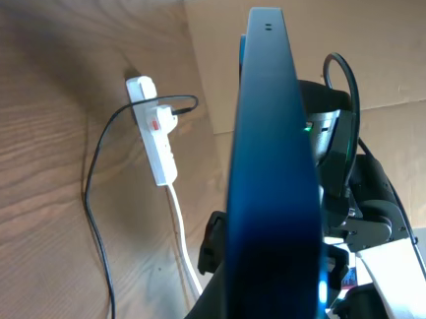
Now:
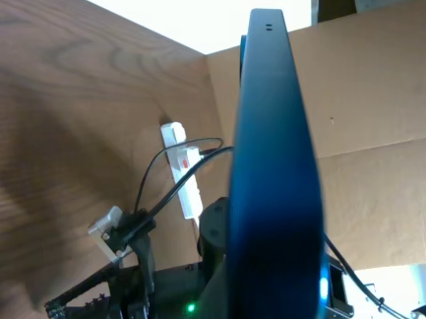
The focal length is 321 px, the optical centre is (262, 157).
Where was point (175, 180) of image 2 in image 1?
[144, 143]
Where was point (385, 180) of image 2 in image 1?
[374, 144]
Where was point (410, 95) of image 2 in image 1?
[408, 52]
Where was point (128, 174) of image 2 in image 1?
[84, 137]
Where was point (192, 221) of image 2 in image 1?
[165, 188]
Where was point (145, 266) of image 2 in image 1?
moved
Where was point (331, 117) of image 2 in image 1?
[321, 75]
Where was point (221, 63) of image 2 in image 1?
[202, 9]
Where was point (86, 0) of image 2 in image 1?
out of view
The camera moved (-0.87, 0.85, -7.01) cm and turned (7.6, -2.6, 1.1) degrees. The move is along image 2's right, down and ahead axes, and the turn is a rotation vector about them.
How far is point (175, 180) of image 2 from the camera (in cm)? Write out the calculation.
Same point in image 1: (144, 143)
Lens distortion: small
Corrected for the turn = (144, 143) rotated by (-7.6, 2.6, -1.1) degrees = (160, 188)
Disparity in x = 160 − 175 = -15 px
Pixels from centre = 160 − 262 = -102 px
Depth = (focal length × move right − pixels from centre × move ahead) / disparity = (321 × (-0.87) − (-102) × (-7.01)) / (-15) = (-279.27 − 715.02) / (-15) = -994.29 / (-15) = 66.3 cm
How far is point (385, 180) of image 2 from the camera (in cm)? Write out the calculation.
Same point in image 1: (374, 144)
Lens distortion: small
Corrected for the turn = (374, 144) rotated by (-7.6, 2.6, -1.1) degrees = (391, 184)
Disparity in x = 391 − 385 = 6 px, too small to triangulate
Depth by eye ≈ 100.6 cm
